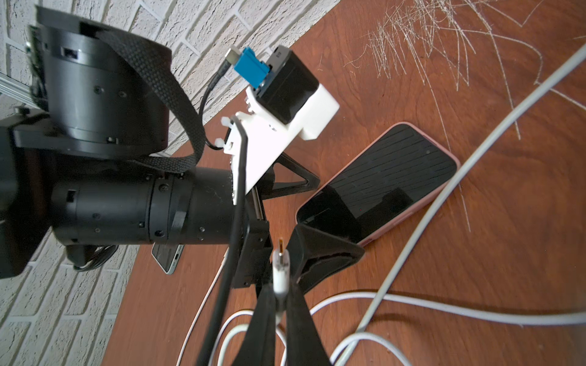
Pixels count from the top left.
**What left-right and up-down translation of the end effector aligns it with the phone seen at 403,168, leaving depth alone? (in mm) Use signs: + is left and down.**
[-112, -11]

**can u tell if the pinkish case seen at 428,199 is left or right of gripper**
right

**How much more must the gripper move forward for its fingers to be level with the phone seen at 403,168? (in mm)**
114

